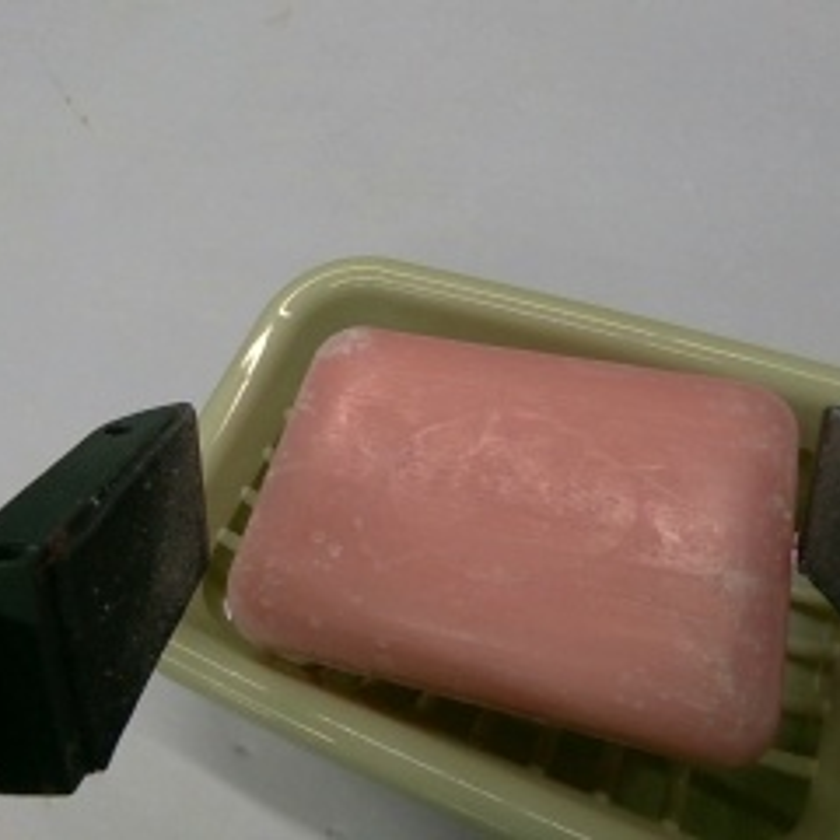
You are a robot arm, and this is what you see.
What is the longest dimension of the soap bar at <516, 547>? Physically, the soap bar at <516, 547> is about 7.4 cm in length.
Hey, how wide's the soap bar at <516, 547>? A grasp on the soap bar at <516, 547> requires a jaw opening of about 5.1 cm.
